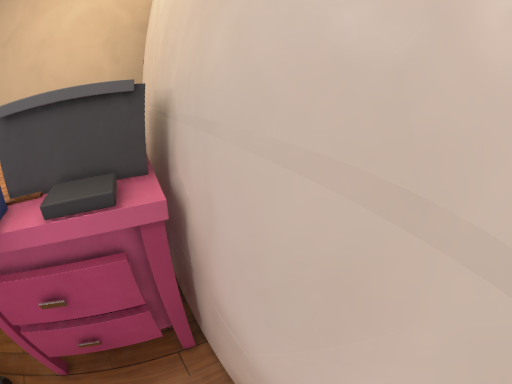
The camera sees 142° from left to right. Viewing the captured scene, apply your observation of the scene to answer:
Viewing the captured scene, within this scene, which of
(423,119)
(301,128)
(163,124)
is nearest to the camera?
(423,119)

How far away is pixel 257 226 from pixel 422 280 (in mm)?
163

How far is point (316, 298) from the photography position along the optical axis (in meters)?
0.15

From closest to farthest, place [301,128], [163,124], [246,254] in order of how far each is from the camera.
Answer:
[301,128]
[246,254]
[163,124]

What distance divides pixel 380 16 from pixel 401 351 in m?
0.21

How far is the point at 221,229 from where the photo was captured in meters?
0.30

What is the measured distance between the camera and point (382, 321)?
102 mm

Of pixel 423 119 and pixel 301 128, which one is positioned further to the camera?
pixel 301 128

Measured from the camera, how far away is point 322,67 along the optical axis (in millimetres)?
114

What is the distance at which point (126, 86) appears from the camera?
1.239 feet

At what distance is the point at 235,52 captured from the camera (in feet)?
0.63

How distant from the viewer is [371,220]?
0.11m

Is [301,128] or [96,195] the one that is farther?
[96,195]

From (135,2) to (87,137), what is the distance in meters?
2.00

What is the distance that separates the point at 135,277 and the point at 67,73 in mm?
2039

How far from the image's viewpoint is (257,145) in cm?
19.1

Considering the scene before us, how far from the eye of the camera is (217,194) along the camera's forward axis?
29.2cm

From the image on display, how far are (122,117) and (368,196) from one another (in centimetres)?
54.1

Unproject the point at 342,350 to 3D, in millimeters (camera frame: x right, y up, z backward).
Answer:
(77, -140, -133)

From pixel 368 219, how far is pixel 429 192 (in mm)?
41

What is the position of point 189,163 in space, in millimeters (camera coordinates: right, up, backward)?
(-131, 56, -389)

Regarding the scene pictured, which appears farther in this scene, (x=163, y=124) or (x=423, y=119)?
(x=163, y=124)

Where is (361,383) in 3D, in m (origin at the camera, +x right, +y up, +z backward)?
(0.097, -0.177, -0.113)
